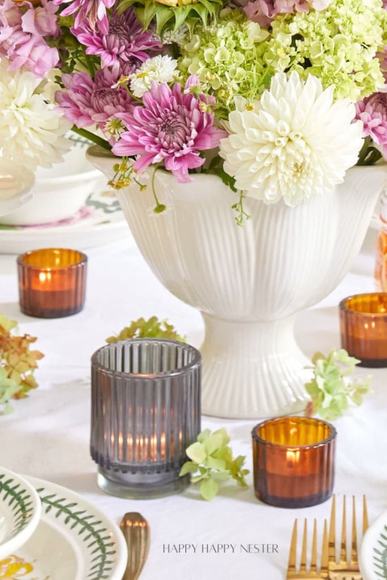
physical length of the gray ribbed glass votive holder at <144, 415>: 4 inches.
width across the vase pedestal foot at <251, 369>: 3 inches.
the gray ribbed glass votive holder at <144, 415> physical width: 3 inches.
